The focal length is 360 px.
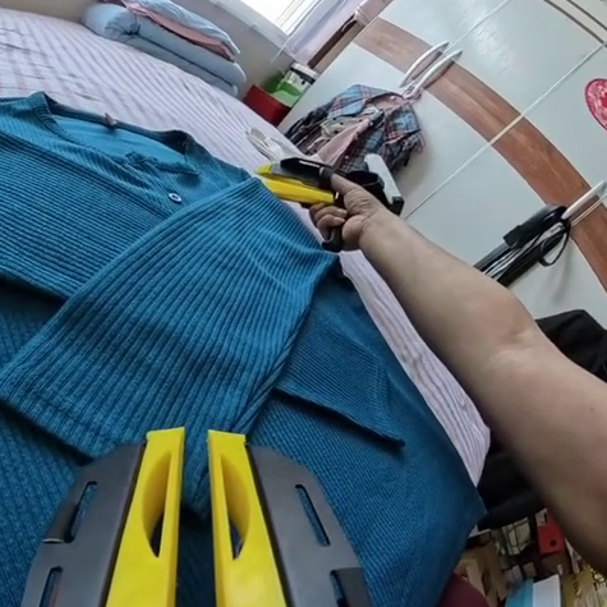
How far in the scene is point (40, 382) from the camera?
0.176 metres

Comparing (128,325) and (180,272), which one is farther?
(180,272)

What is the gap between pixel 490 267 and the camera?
207.1 centimetres

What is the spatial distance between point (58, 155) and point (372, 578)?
22.16 inches

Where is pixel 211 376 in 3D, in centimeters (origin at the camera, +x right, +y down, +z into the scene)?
(-7.5, 5.8, 28.8)

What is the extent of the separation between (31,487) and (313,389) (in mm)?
317

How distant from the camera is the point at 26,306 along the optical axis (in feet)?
0.688

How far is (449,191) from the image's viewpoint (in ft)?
7.532

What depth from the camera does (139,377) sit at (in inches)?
9.23

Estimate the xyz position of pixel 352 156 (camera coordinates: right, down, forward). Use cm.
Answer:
(33.9, -92.8, 231.8)

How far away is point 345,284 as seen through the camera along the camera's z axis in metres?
0.711

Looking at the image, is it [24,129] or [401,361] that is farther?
[401,361]

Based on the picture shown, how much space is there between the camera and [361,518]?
31.2 centimetres

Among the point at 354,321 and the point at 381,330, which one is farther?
the point at 381,330

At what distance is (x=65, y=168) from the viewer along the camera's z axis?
1.169 feet

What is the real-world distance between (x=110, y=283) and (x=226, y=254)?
195 millimetres

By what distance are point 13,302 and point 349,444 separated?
0.356 meters

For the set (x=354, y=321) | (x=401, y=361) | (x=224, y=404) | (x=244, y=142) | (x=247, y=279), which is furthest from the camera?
(x=244, y=142)

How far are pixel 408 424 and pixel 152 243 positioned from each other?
1.430 feet

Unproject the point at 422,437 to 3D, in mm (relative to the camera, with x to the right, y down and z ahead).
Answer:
(198, 195, 548)

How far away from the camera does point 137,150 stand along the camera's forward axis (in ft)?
1.794

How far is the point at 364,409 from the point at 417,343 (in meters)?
0.477

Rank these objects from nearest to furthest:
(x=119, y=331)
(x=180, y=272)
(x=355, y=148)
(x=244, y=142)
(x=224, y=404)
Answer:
1. (x=119, y=331)
2. (x=224, y=404)
3. (x=180, y=272)
4. (x=244, y=142)
5. (x=355, y=148)
